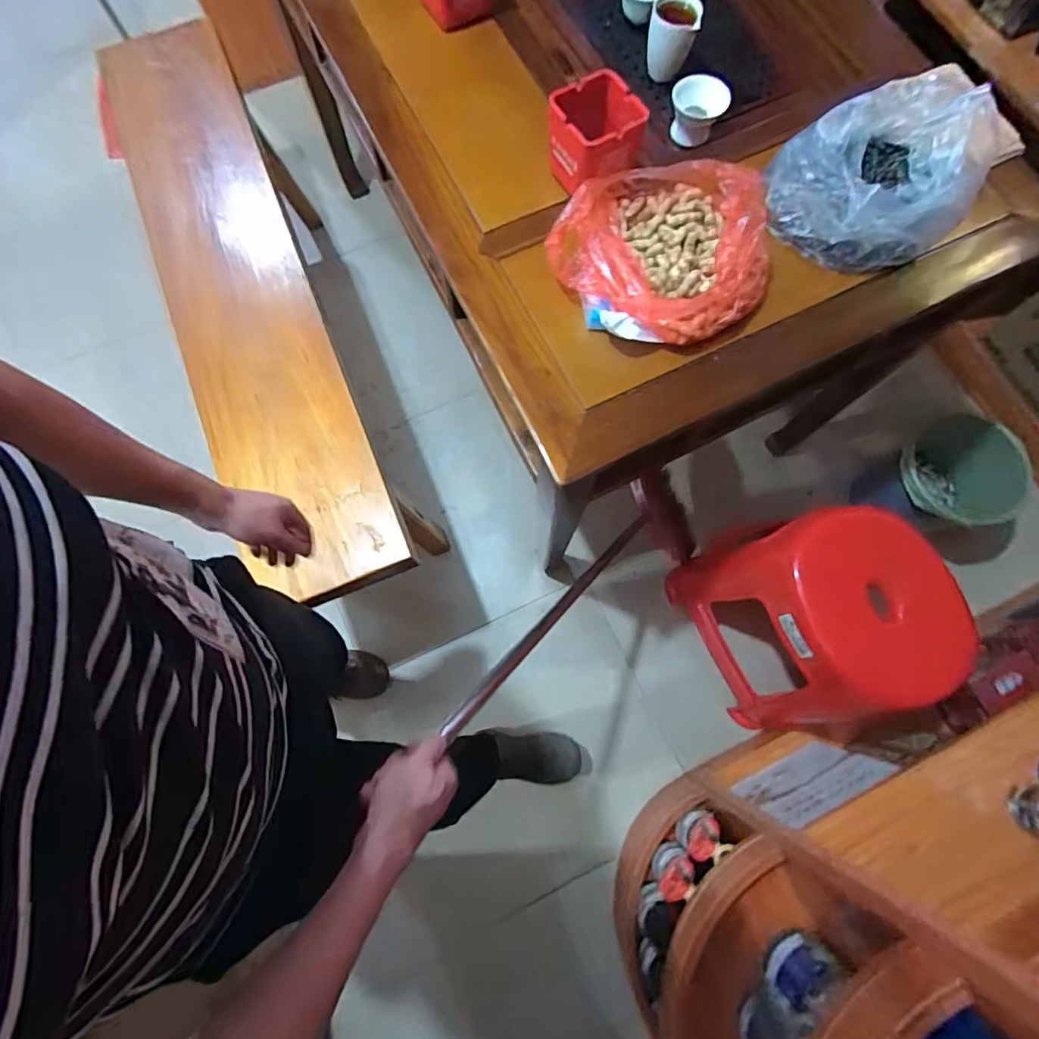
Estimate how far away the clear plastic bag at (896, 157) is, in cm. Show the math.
Endpoints: (766, 169), (991, 169)
Real size ≈ 28.6 cm
Apparent size = 991 - 766 = 225 px
Focal length ≈ 530 px
Distance from the camera = focal length × real size / apparent size = 530 × 28.6 / 225 = 67.4 cm
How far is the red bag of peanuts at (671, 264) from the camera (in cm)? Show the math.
Endpoints: (545, 253), (768, 253)
Real size ≈ 27.2 cm
Apparent size = 768 - 545 = 223 px
Distance from the camera = focal length × real size / apparent size = 530 × 27.2 / 223 = 64.6 cm
